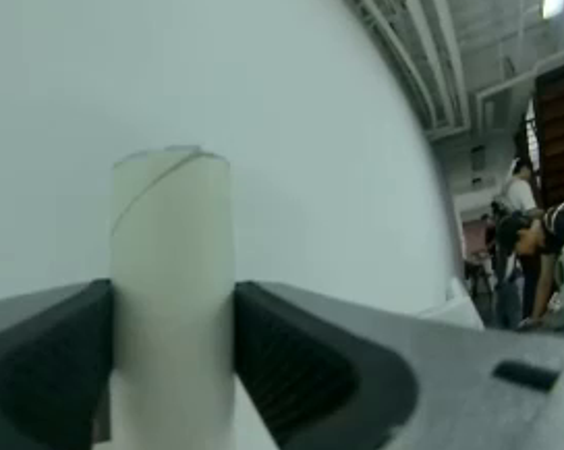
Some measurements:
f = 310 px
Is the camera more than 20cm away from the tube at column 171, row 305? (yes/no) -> no
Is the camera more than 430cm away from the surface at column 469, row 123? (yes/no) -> no
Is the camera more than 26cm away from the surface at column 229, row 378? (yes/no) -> no
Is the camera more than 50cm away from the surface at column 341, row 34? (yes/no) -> yes
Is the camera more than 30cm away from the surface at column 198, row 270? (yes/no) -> no
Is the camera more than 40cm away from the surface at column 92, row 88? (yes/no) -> no
